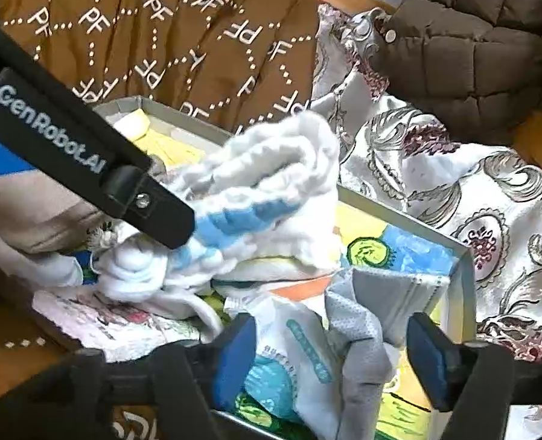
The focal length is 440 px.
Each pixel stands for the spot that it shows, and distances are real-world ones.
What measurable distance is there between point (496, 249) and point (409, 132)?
20.3 centimetres

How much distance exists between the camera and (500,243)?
32.7 cm

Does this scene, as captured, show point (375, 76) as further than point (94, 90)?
Yes

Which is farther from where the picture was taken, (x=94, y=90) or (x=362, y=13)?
(x=362, y=13)

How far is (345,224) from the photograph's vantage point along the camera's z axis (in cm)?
32.9

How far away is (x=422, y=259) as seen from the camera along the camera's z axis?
310 mm

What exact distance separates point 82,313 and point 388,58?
571mm

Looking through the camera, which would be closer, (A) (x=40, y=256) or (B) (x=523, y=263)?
(A) (x=40, y=256)

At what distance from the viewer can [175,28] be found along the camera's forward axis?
400 mm

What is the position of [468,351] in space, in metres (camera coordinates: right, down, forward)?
(0.044, 0.030, 0.091)

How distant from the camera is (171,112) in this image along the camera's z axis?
375mm

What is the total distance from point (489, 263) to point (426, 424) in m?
0.177

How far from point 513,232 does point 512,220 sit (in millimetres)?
11

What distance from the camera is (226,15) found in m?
0.405

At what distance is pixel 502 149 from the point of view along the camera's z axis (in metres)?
0.393

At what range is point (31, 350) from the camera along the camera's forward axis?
190 mm

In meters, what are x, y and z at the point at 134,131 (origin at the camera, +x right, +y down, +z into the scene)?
(-0.116, -0.073, 0.361)
